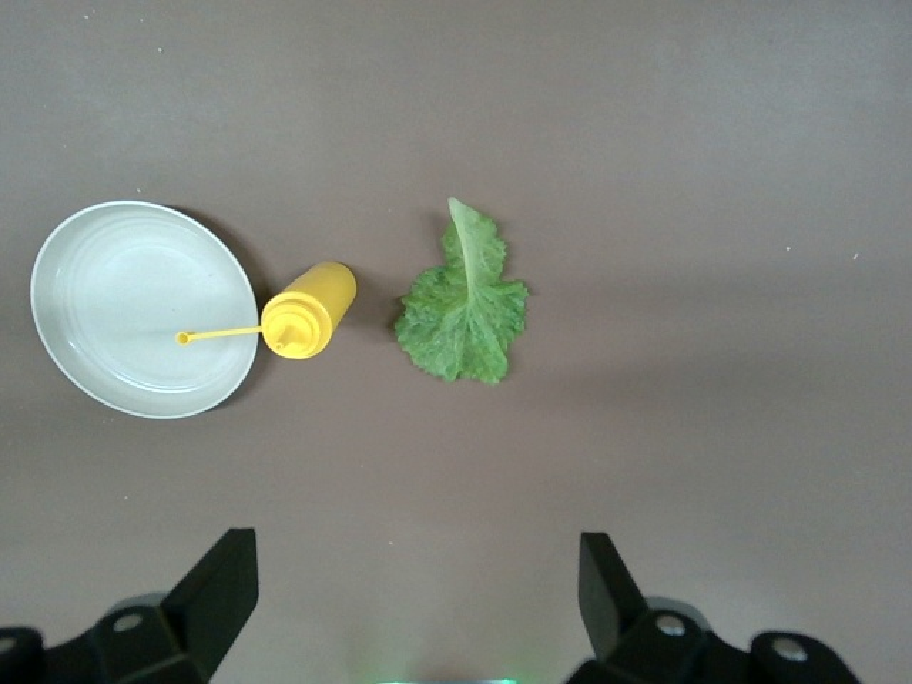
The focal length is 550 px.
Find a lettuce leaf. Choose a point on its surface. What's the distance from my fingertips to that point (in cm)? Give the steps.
Where the fingertips would meet: at (423, 545), depth ≈ 16.4 cm
Lettuce leaf: at (462, 307), depth ≈ 49.0 cm
Ahead = object depth − fingertip depth = 49.0 − 16.4 = 32.6 cm
Right of the fingertips ≈ 1.3 cm
Down from the fingertips ≈ -9.3 cm
Total distance = √(ahead² + right² + down²) = √(32.6² + 1.3² + (-9.3)²) = 33.9 cm
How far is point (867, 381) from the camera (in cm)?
54.0
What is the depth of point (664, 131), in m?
0.47
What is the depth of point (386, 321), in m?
0.52
